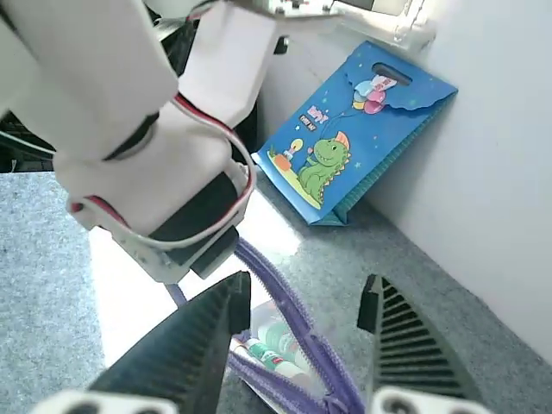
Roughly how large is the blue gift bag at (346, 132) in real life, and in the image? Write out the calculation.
True size: about 24.6 cm
Edges: (289, 200), (407, 62)
Size in pixels = sqrt((407 - 289)^2 + (200 - 62)^2) = 182 px
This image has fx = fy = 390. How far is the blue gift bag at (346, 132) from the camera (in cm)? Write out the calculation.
Distance = focal length * true size / size in pixels = 390 * 24.6 / 182 = 52.7 cm
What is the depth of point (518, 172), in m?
0.432
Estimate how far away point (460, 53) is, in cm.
47.3
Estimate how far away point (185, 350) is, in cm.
9.1
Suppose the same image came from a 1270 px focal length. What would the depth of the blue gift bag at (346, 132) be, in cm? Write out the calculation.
Distance = focal length * true size / size in pixels = 1270 * 24.6 / 182 = 171.7 cm
